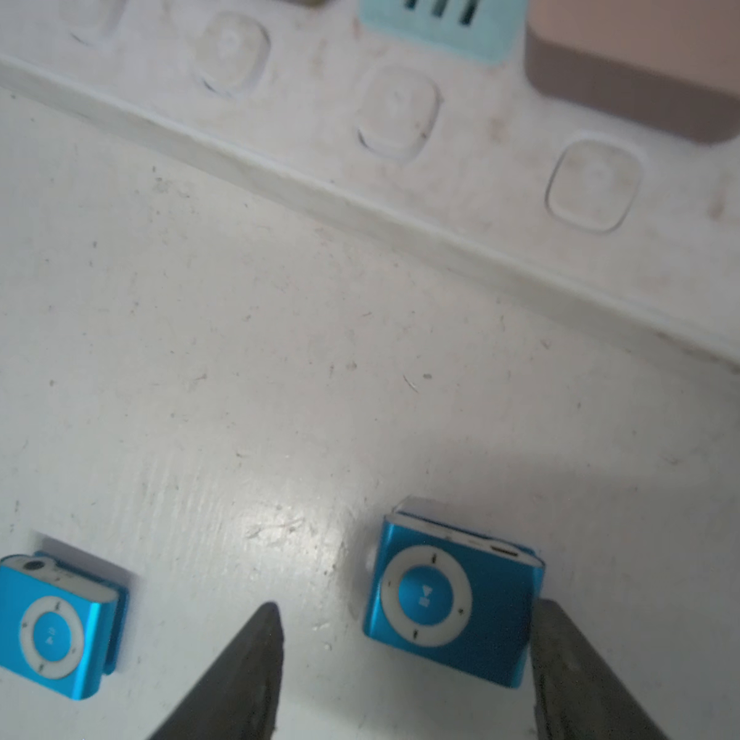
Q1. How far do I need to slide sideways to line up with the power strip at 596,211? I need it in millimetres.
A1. Right 40 mm.

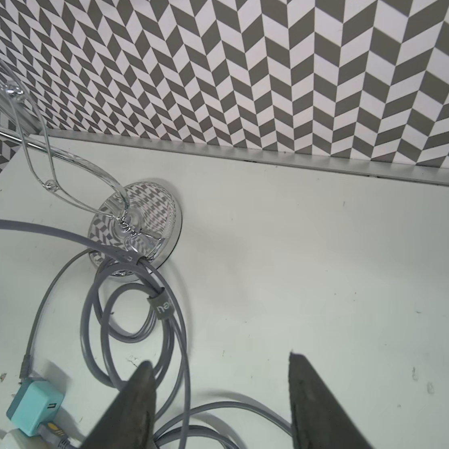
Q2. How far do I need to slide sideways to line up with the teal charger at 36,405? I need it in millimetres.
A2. Left 182 mm.

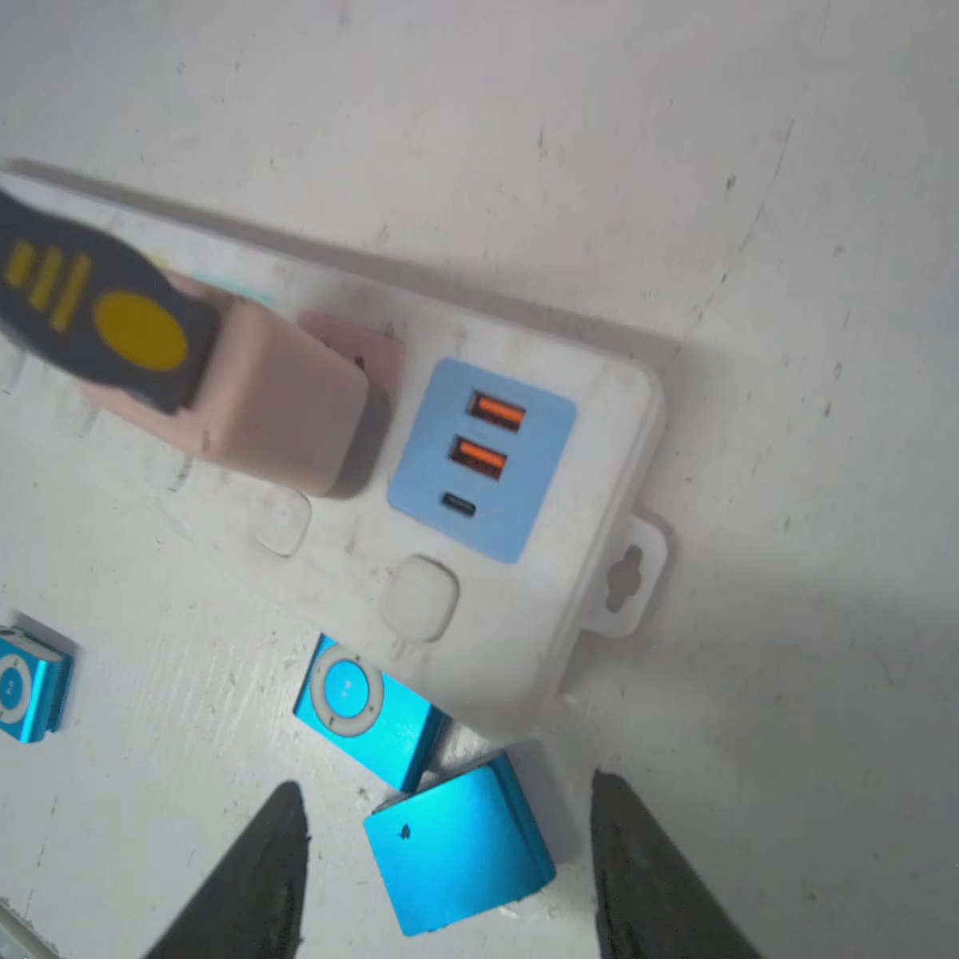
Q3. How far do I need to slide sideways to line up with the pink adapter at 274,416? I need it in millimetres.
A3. Left 25 mm.

